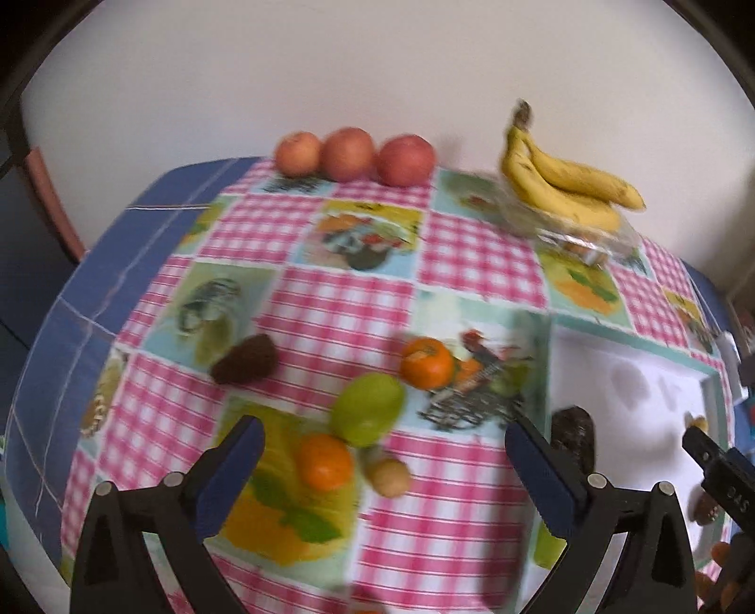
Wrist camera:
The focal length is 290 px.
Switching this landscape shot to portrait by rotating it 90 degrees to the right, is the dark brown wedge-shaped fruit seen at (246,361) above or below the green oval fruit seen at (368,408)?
above
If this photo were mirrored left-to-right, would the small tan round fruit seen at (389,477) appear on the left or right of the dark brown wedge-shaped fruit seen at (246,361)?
left
